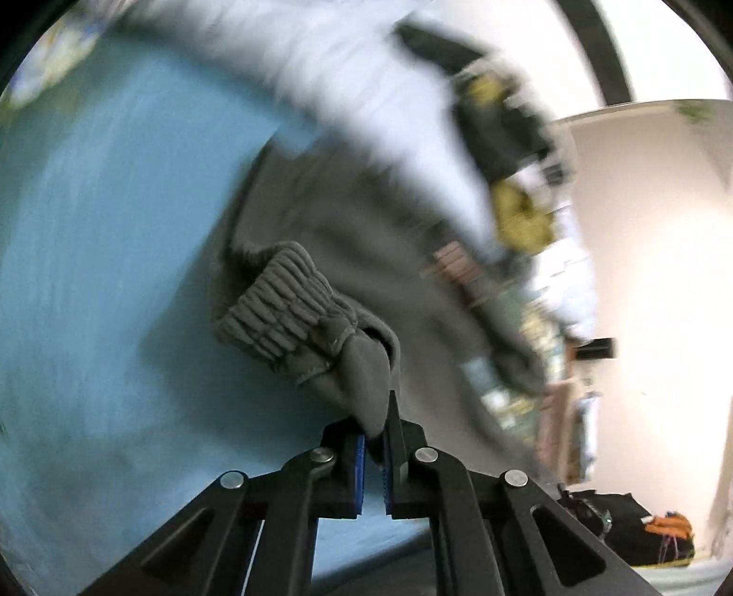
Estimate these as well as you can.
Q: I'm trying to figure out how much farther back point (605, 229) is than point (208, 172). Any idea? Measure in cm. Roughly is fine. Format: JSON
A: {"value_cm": 167}
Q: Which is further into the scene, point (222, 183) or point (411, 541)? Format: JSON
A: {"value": "point (411, 541)"}
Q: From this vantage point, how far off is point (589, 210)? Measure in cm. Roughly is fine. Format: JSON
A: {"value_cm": 198}
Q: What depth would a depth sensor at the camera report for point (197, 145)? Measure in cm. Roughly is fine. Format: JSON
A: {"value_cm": 15}
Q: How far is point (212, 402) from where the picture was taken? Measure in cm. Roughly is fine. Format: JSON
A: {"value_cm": 14}
